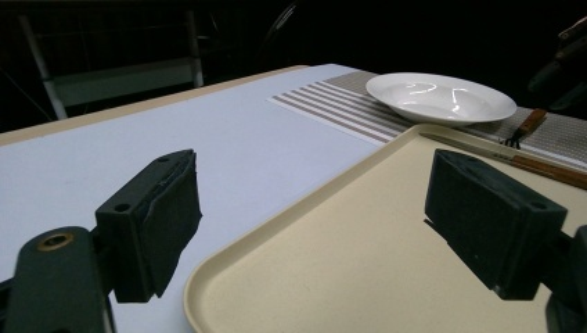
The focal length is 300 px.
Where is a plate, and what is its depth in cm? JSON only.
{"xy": [439, 100], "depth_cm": 50.5}
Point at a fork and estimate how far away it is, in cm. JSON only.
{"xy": [536, 117], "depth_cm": 44.8}
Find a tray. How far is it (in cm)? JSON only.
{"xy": [344, 267], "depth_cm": 21.8}
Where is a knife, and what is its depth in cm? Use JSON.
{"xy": [564, 175], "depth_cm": 31.6}
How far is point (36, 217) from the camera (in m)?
0.253
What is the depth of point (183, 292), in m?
0.181
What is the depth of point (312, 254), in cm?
22.7
